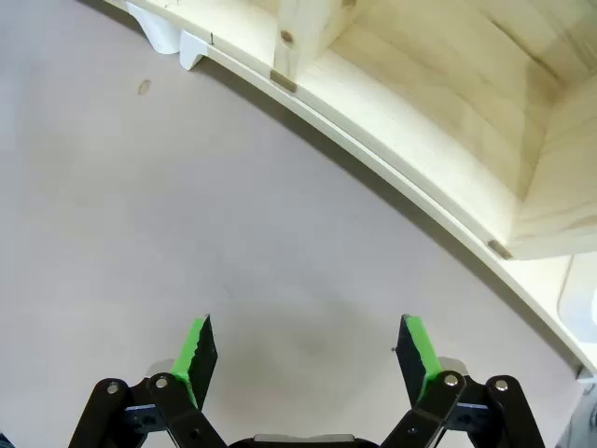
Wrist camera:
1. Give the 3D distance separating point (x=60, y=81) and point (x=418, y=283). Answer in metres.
0.384 meters.
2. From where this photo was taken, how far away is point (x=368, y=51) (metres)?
0.213 meters.
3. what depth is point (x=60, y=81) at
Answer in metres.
0.251 meters.
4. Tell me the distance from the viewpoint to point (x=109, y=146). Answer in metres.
0.249 meters.
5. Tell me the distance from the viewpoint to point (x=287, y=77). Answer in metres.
0.204 meters.
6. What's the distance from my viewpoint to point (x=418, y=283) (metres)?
0.265 meters.
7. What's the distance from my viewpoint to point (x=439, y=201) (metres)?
0.215 meters.
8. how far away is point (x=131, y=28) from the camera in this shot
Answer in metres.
0.268 meters.
